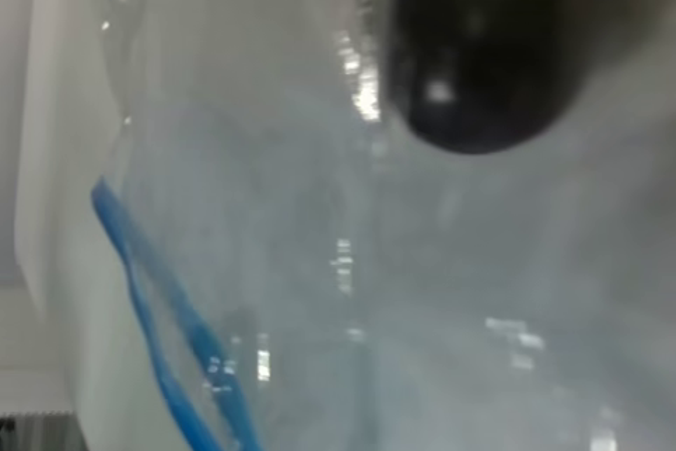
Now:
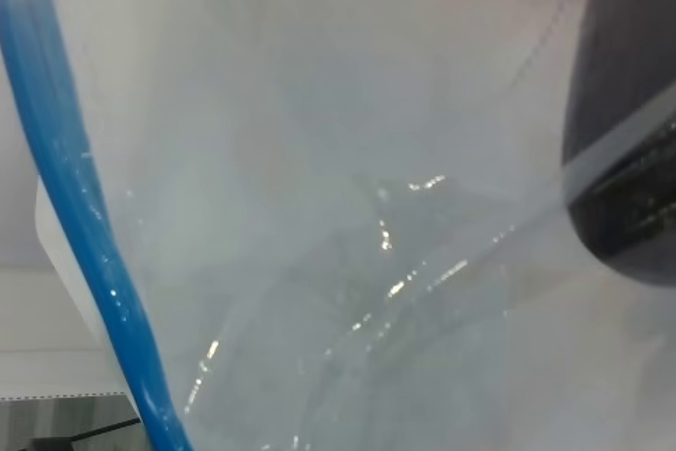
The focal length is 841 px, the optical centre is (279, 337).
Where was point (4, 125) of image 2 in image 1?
out of view
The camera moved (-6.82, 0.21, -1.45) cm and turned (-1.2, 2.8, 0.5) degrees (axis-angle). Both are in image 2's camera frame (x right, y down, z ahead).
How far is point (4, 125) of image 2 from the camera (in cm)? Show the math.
Same point in image 1: out of view, so can't triangulate
Depth: about 90.0 cm
